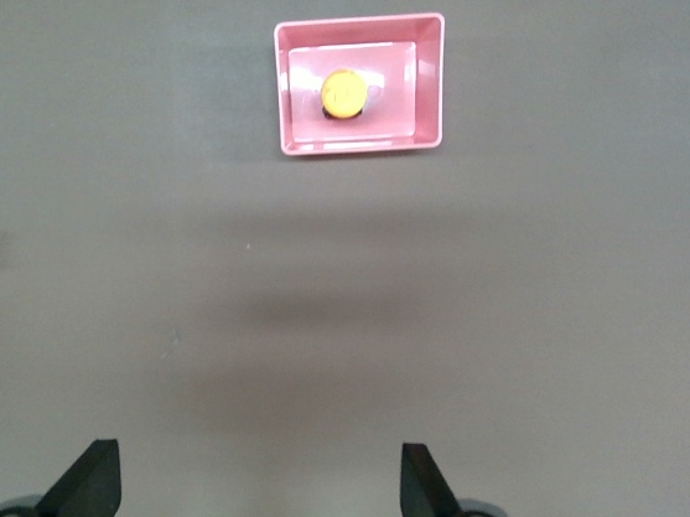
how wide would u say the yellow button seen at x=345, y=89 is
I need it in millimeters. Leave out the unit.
39
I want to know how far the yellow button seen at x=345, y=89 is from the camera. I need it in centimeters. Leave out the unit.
40.4
